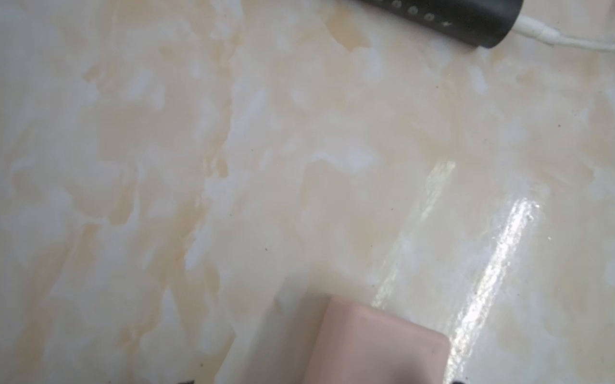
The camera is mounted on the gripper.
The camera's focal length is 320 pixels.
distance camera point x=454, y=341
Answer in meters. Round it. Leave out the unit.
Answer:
0.13
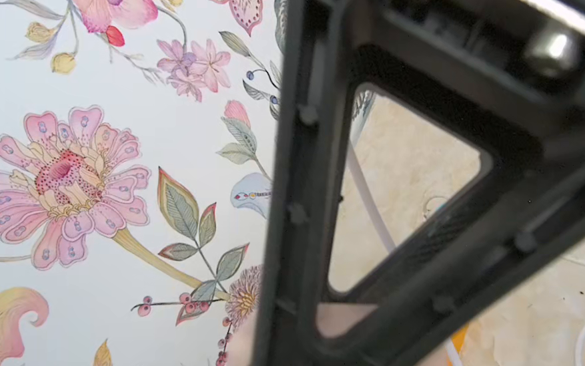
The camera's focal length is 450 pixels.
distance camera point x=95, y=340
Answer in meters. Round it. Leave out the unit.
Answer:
0.47
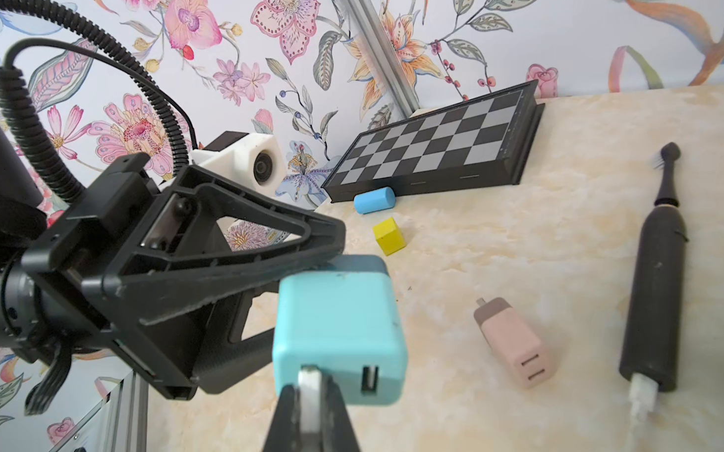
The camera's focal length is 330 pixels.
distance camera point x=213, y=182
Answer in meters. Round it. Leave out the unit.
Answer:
0.13
